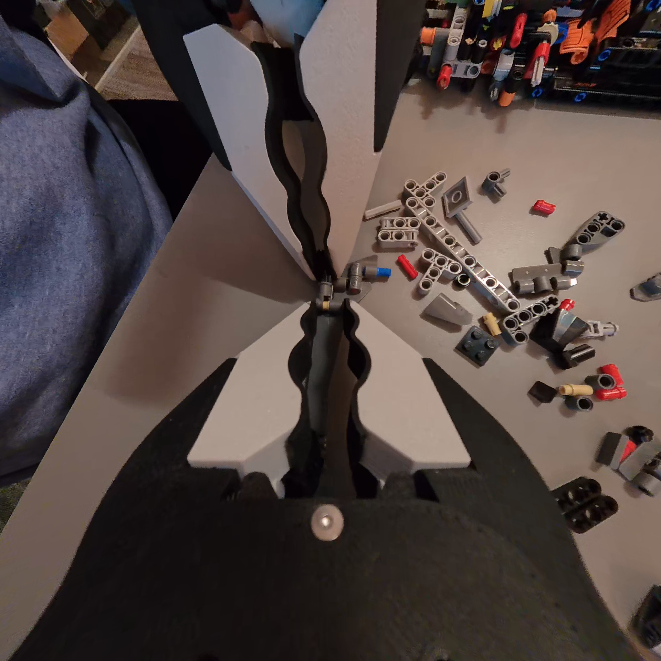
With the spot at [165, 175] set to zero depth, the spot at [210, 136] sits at -18.6 cm.
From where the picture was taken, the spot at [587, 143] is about 16.6 cm away.
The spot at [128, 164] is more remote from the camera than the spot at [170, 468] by 17.9 cm.
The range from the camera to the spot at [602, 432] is 13.3 cm.
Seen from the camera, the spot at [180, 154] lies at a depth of 30.4 cm.
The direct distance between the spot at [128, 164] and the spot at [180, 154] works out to 8.1 cm.
